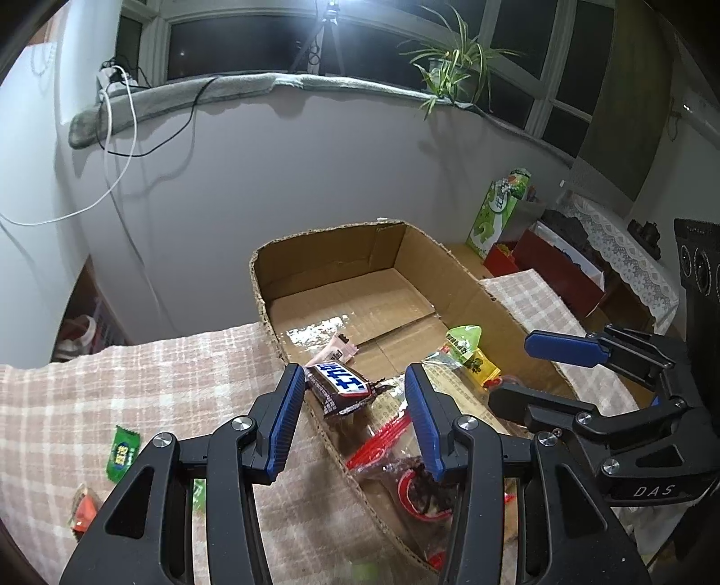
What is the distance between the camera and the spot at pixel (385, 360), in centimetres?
22.5 cm
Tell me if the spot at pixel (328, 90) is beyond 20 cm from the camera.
Yep
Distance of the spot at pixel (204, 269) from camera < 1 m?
Yep
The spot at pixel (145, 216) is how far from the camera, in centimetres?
43.3 cm
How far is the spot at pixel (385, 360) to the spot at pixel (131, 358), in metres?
0.225 m
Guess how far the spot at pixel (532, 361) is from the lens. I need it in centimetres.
18.7 cm
